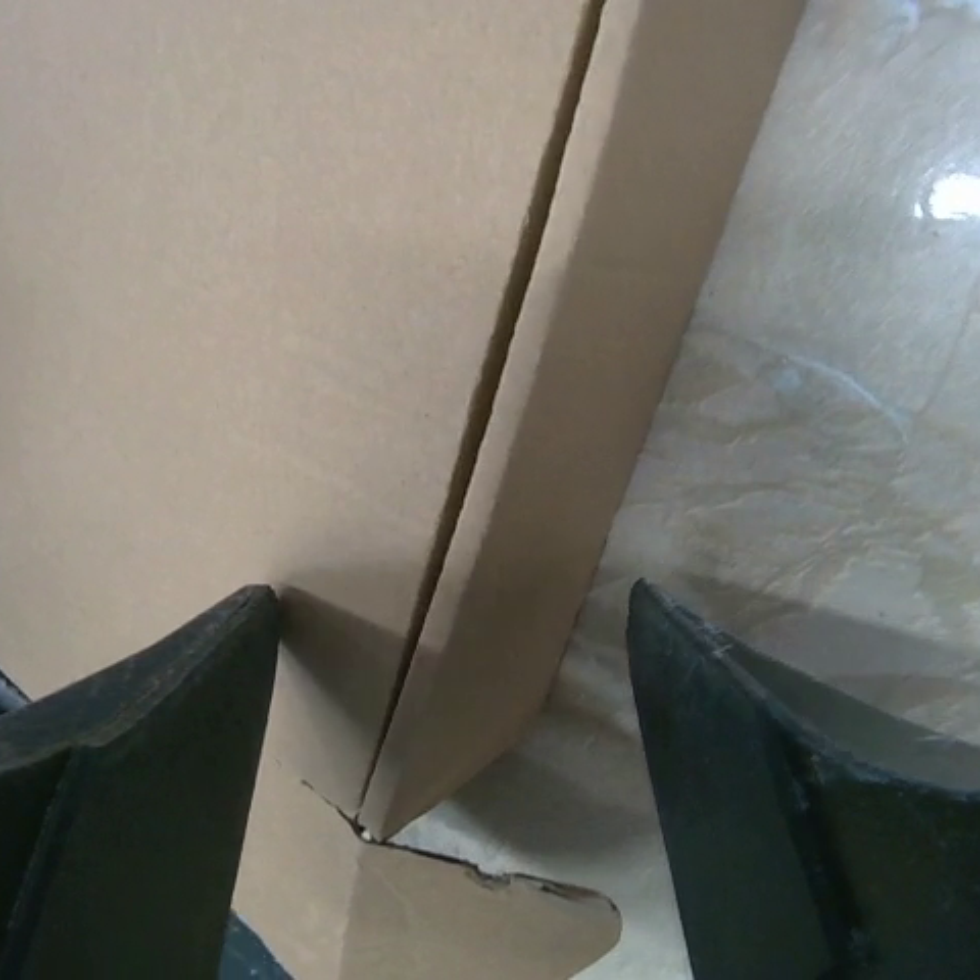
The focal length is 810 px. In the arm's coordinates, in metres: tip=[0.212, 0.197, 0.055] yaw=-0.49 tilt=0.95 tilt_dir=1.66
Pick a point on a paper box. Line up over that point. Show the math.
Paper box: at (290, 295)
Where the gripper would land: (451, 599)
Offset right in the picture ≈ -0.016 m
Offset up in the picture ≈ 0.054 m
Picture right, in the arm's axes = (cos(yaw), sin(yaw)) = (cos(-0.49), sin(-0.49)) = (0.882, -0.471)
Picture up, in the arm's axes = (-sin(yaw), cos(yaw)) = (0.471, 0.882)
Move = offset right · picture right + offset up · picture up = -0.016 · (0.882, -0.471) + 0.054 · (0.471, 0.882) = (0.011, 0.055) m
Target = tip + move = (0.212, 0.197) + (0.011, 0.055) = (0.223, 0.252) m
Distance to move = √(0.011² + 0.055²) = 0.056 m
Lined up before moving (within 0.02 m)? 0.056 ≥ 0.02, so no
